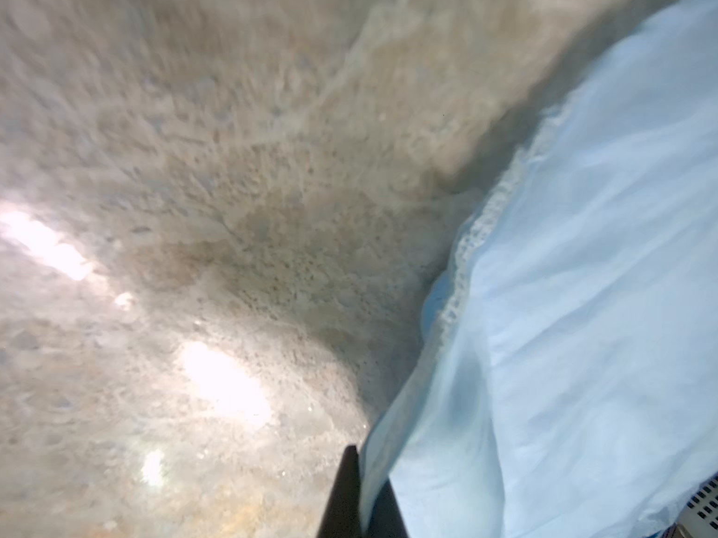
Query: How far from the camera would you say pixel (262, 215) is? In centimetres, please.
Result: about 8.1 cm
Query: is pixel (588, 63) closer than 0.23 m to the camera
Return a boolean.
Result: true
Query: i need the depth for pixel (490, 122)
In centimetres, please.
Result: about 9.4 cm
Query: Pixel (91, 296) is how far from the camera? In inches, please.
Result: about 2.9 in
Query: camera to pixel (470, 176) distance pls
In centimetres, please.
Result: about 9.9 cm
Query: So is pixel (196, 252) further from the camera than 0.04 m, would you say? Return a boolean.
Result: true
